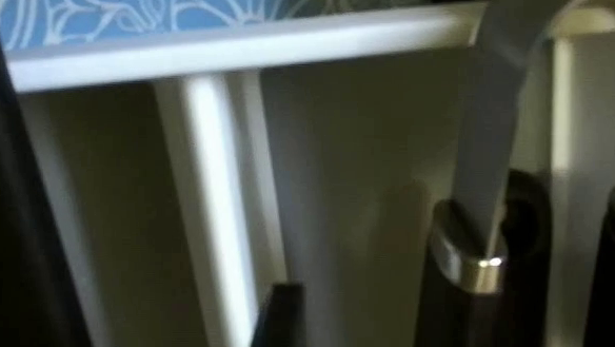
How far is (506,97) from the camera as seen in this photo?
0.511 feet

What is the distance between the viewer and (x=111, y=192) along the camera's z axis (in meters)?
0.219

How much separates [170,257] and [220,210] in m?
0.048

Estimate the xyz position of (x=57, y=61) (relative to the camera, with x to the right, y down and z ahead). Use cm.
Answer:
(-5.0, -2.2, 16.0)

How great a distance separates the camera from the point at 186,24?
0.670ft

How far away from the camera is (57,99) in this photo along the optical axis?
0.683 feet

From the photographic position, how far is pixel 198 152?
0.181 meters

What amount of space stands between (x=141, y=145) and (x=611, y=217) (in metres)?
0.124

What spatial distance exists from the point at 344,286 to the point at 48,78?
0.112 meters

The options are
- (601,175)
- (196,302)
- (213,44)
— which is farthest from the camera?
(196,302)

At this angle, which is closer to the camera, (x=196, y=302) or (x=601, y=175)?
(x=601, y=175)

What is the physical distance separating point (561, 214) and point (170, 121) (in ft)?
0.381

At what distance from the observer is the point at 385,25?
172 millimetres

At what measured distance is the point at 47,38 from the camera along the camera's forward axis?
201mm

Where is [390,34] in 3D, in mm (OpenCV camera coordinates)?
(18, -30, 172)

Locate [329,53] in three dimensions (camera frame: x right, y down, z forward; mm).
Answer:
(5, -26, 169)

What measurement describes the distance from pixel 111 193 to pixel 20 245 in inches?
2.50

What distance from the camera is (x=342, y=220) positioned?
22.7cm

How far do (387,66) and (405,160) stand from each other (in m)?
0.028

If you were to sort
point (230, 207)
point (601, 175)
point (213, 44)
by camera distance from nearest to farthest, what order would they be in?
point (213, 44), point (230, 207), point (601, 175)

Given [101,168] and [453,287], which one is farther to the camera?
[101,168]

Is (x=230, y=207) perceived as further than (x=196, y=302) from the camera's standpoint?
No

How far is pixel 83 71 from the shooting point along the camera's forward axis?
0.532 feet
